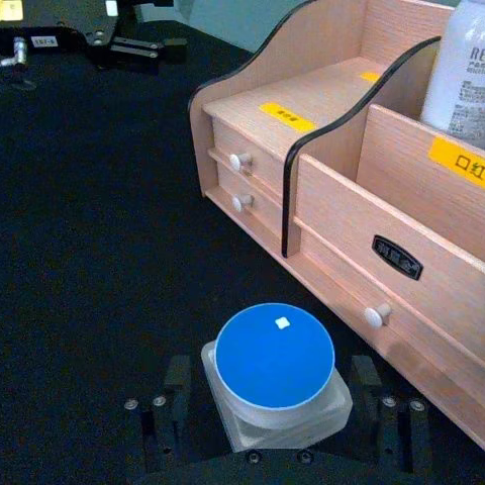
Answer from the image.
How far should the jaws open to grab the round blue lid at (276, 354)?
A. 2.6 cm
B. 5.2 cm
B. 5.2 cm
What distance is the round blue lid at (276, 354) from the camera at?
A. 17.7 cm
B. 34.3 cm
A. 17.7 cm
